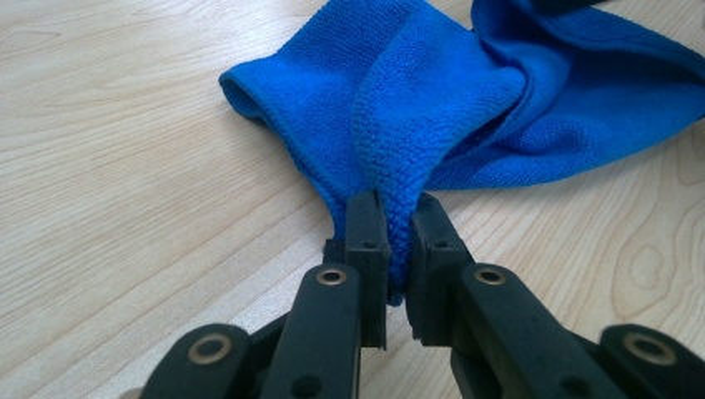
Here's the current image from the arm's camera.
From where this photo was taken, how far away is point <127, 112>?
16.5 cm
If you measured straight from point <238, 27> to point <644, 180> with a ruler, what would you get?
23.8 cm
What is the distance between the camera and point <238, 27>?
21.1 cm
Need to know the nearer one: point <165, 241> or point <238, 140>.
point <165, 241>
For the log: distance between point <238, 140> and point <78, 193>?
6.5 cm
